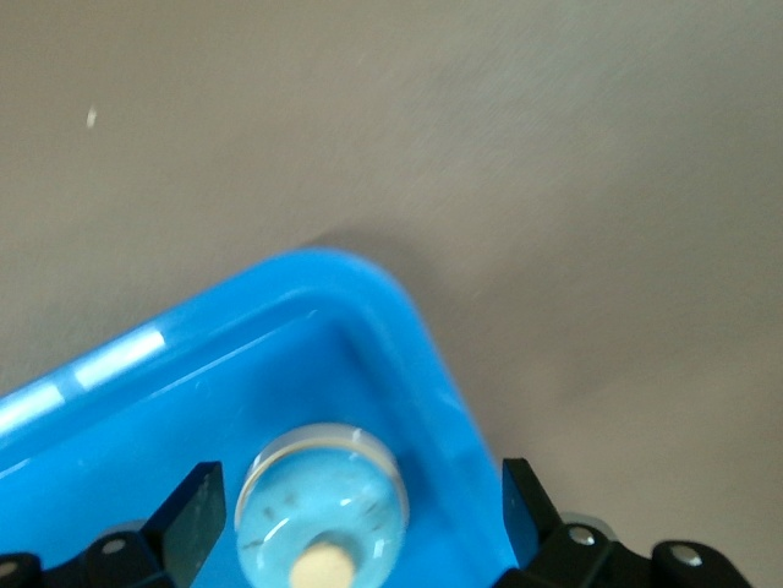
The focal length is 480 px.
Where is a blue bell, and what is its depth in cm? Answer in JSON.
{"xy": [321, 507], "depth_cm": 15.4}
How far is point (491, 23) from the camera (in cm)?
17.5
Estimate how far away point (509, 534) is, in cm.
14.0
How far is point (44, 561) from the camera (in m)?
0.18
